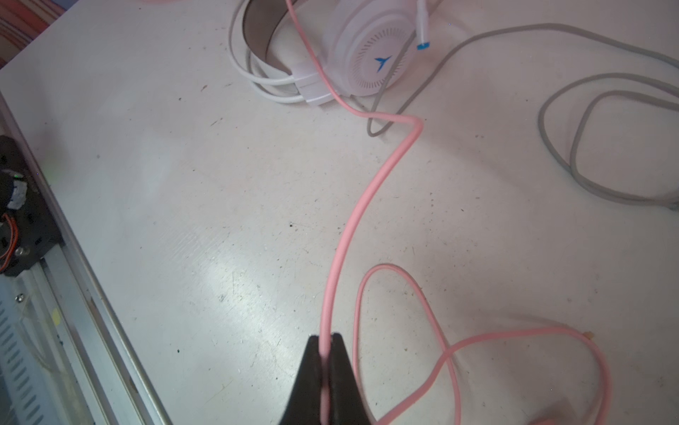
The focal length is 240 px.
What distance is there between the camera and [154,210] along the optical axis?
0.286 m

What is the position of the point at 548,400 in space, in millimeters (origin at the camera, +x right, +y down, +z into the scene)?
(177, 140, 189)

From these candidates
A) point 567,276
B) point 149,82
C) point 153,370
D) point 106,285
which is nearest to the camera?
point 567,276

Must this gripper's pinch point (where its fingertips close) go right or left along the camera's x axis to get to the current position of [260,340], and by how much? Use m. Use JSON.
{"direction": "left", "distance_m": 0.063}

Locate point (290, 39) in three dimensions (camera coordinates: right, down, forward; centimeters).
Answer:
(-4.7, -21.3, 31.7)

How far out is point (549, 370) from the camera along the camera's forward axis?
0.193 metres

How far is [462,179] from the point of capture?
0.240 metres

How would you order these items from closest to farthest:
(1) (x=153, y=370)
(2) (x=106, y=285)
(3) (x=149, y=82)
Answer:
(1) (x=153, y=370) → (2) (x=106, y=285) → (3) (x=149, y=82)

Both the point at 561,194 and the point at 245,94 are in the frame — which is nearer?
the point at 561,194

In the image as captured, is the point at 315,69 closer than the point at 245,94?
Yes

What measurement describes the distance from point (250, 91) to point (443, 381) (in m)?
0.357

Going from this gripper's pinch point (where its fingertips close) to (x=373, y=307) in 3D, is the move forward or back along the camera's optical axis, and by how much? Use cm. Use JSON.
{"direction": "forward", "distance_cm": 12.9}

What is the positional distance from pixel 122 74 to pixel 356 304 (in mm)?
441

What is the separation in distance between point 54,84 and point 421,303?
1.935 ft

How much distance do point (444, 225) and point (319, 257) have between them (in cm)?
12.6

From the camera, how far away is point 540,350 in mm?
197

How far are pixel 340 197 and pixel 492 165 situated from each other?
0.508 ft

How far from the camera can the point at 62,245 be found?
0.965ft

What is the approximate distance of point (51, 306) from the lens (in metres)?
0.275

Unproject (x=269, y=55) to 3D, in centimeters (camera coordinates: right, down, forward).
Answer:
(-7.5, -19.2, 31.5)

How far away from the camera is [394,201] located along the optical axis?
0.803 ft

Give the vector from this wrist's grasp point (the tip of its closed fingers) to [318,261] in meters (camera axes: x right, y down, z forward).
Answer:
(-0.007, -0.002, 0.147)

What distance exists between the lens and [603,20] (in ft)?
0.845

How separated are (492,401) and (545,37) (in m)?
0.349

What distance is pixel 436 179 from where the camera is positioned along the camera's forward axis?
24.4 cm

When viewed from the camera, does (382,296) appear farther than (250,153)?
No

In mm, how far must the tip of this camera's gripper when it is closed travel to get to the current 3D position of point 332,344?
12
